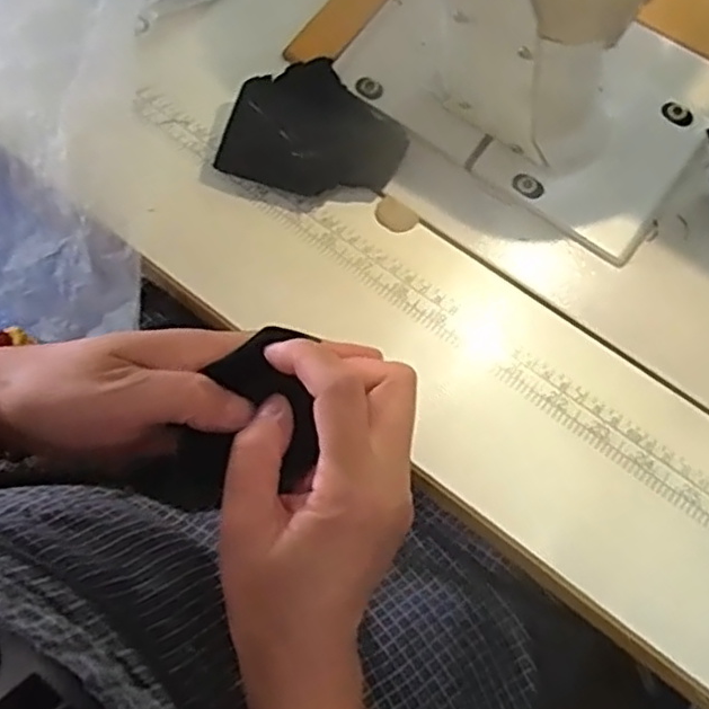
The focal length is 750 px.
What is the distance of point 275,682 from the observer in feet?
0.988

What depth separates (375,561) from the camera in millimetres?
311

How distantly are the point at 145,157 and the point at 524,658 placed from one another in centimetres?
39.9

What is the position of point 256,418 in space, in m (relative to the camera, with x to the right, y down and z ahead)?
(-0.039, 0.024, 0.316)

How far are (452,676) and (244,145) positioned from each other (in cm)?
35.6

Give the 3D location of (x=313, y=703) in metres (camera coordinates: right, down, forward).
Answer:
(-0.014, 0.132, 0.309)

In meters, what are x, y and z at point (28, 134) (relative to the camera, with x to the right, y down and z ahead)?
(-0.185, -0.128, 0.431)

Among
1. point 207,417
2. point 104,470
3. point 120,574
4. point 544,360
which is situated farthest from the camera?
point 104,470

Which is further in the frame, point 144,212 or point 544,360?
point 144,212

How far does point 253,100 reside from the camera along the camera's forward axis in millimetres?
420

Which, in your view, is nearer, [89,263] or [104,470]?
[89,263]

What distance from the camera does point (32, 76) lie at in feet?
1.376

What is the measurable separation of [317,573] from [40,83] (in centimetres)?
30.6

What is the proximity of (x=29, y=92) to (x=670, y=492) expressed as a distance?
1.312 ft

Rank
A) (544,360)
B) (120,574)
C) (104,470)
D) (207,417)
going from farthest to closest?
(104,470) → (120,574) → (544,360) → (207,417)

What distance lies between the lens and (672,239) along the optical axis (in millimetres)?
390

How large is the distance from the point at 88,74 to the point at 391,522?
29.2 centimetres

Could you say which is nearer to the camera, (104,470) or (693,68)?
(693,68)

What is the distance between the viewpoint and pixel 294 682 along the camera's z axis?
30.3cm

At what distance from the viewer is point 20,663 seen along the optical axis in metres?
0.281

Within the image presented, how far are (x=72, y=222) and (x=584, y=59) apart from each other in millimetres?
290

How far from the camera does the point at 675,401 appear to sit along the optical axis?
1.242ft

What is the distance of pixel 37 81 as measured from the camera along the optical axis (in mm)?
415
